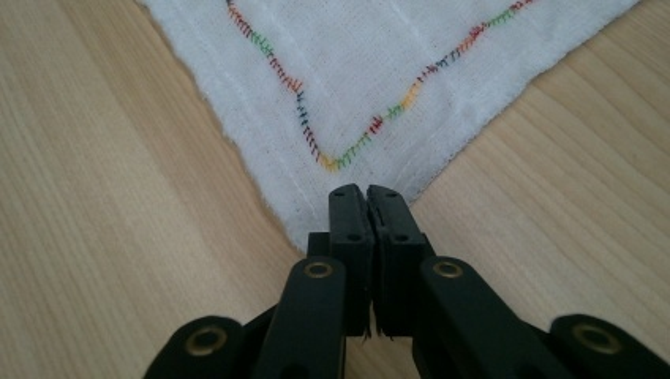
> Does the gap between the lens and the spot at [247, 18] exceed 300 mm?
No.
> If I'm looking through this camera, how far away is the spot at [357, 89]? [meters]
Roughly 0.132 m.
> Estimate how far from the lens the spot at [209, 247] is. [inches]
Close to 4.4 in.
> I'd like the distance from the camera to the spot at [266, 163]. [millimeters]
Around 122 mm.
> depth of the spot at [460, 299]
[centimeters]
Its depth is about 6.0 cm.
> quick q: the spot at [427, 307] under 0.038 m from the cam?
No.
